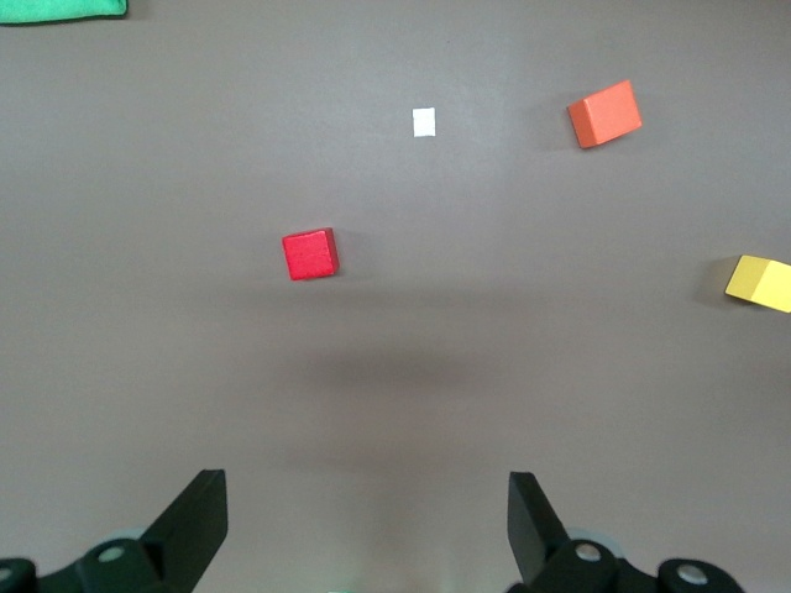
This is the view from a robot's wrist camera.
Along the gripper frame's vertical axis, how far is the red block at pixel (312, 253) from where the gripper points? up: 8.3 cm
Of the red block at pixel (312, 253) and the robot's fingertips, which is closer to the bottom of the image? the robot's fingertips
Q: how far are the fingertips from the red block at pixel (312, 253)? 39.1 cm
